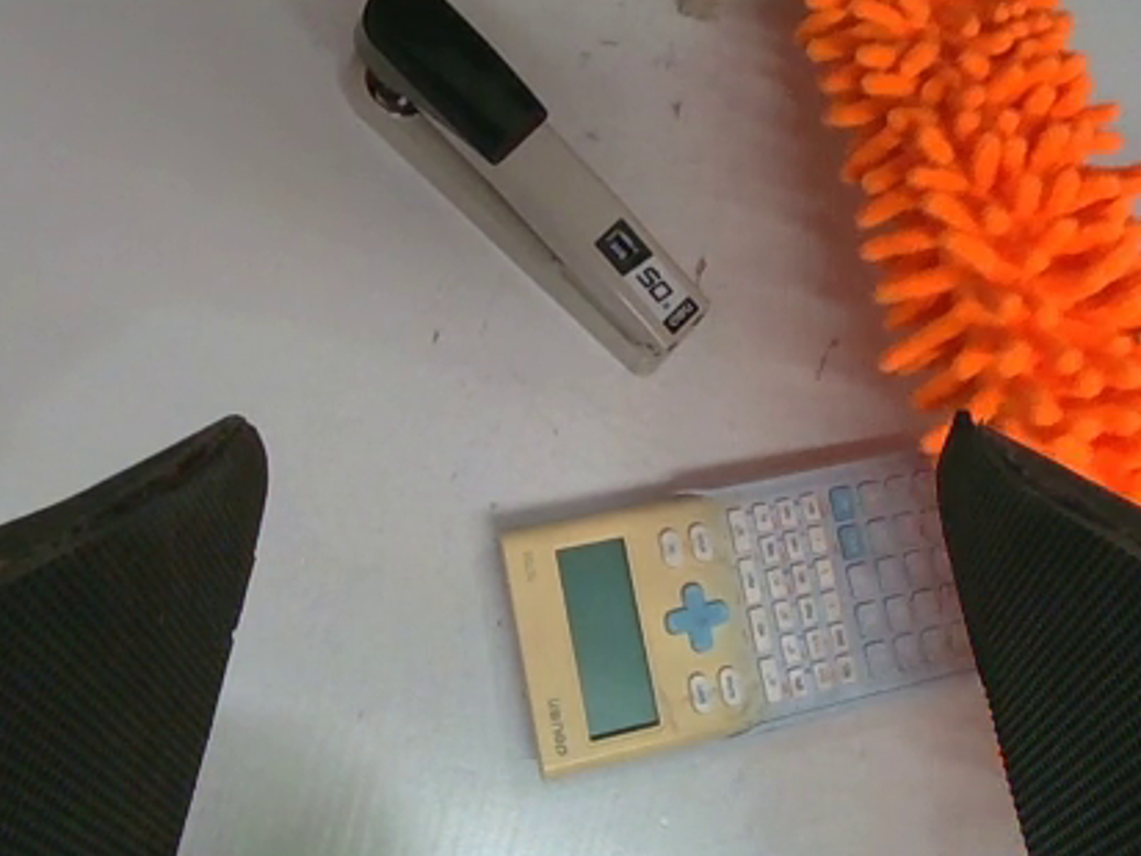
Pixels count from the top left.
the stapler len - 142 mm.
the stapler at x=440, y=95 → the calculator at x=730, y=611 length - 189 mm.
